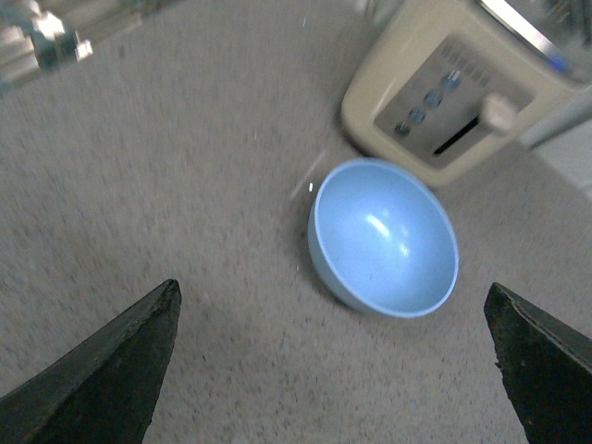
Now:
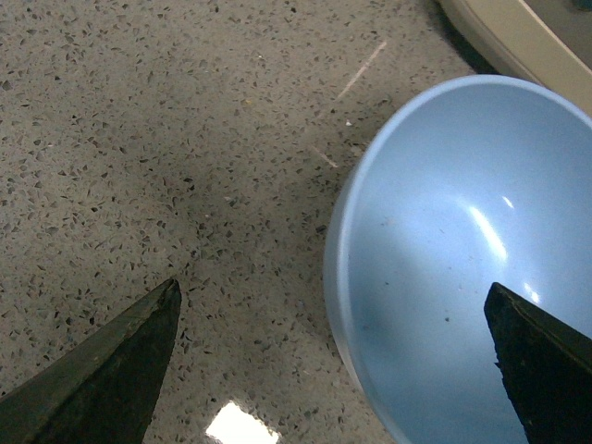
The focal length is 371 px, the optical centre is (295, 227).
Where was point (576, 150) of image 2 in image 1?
[409, 190]
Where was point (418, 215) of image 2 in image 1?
[349, 227]
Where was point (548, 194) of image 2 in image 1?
[406, 212]
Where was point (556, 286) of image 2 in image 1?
[418, 255]
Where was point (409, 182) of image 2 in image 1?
[342, 211]
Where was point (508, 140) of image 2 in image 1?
[381, 188]
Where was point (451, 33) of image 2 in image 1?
[356, 146]
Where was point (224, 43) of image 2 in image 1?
[251, 155]
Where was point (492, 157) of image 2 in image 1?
[377, 197]
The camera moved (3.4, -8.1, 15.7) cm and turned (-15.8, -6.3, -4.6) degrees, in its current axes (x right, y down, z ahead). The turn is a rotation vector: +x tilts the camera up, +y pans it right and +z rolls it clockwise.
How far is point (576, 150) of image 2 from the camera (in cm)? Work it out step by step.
Same point in image 1: (409, 190)
Lens distortion: small
Without the rotation = (409, 190) rotated by (15.8, 6.3, 4.6) degrees = (472, 89)
Shift in x = 472 - 576 = -104 px
Pixels from centre = 472 - 295 = 177 px
Depth = (focal length * move right - pixels from centre * move ahead) / shift = (371 * 3.4 - 177 * 15.7) / (-104) = (1261.4 - 2778.9) / (-104) = -1517.5 / (-104) = 14.6 cm
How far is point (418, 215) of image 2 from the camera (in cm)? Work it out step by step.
Same point in image 1: (349, 227)
Lens distortion: small
Without the rotation = (349, 227) rotated by (15.8, 6.3, 4.6) degrees = (399, 127)
Shift in y = 127 - 215 = -88 px
Pixels from centre = 127 - 227 = -100 px
Depth = (focal length * move down - pixels from centre * move ahead) / shift = (371 * (-8.1) - (-100) * 15.7) / (-88) = (-3005.1 - (-1570)) / (-88) = -1435.1 / (-88) = 16.3 cm
